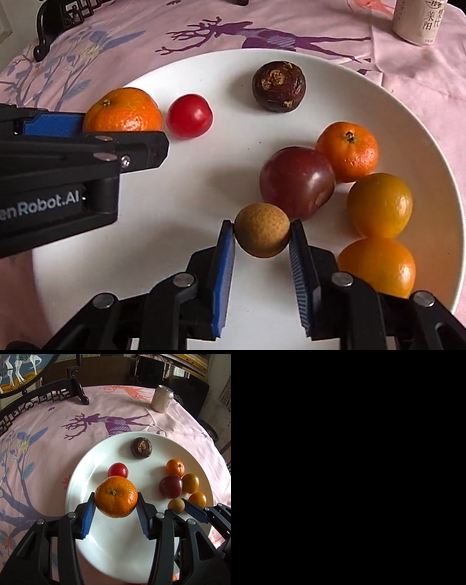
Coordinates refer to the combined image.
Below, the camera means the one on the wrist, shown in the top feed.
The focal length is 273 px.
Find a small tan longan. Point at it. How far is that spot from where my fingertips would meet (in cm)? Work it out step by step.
Where the fingertips would meet: at (265, 234), depth ≈ 12.9 cm
Small tan longan: at (262, 230), depth ≈ 10.9 cm
Ahead = object depth − fingertip depth = 10.9 − 12.9 = -2.0 cm
Right of the fingertips ≈ -0.1 cm
Down from the fingertips ≈ -0.8 cm
Total distance = √(ahead² + right² + down²) = √((-2.0)² + (-0.1)² + (-0.8)²) = 2.2 cm
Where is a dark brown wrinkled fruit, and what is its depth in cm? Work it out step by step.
Position in the image: (279, 86)
Edge pixels: (252, 86), (306, 86)
Apparent span = 306 − 252 = 54 px
Physical span ≈ 3.9 cm
Depth = focal length × physical span / apparent span = 273 × 3.9 / 54 = 19.7 cm
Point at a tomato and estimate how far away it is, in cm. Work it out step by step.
Position in the image: (189, 115)
Edge pixels: (182, 96), (195, 137)
Apparent span = √((195 − 182)² + (137 − 96)²) = 43 px
Physical span ≈ 3.0 cm
Depth = focal length × physical span / apparent span = 273 × 3.0 / 43 = 19.0 cm
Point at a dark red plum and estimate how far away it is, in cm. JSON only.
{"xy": [297, 181], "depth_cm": 13.1}
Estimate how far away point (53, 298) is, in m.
0.111
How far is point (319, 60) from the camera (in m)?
0.198
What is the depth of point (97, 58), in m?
0.285
